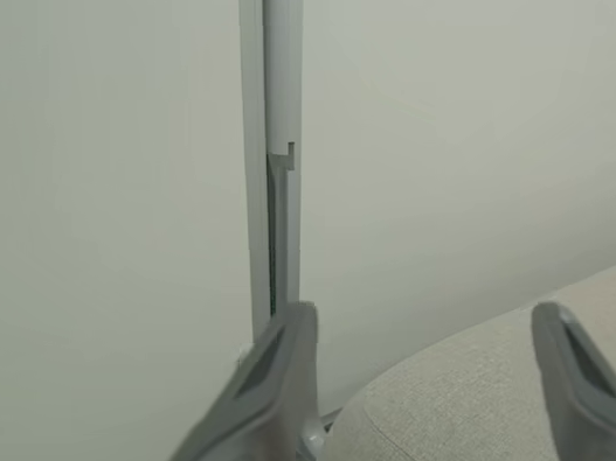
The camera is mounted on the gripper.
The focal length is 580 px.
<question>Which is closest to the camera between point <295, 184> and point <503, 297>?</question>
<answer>Point <295, 184></answer>
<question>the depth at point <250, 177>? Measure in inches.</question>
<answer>27.6 inches</answer>
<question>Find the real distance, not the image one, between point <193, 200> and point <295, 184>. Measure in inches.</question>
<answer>5.0 inches</answer>
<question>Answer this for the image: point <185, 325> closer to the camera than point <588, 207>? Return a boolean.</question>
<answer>True</answer>
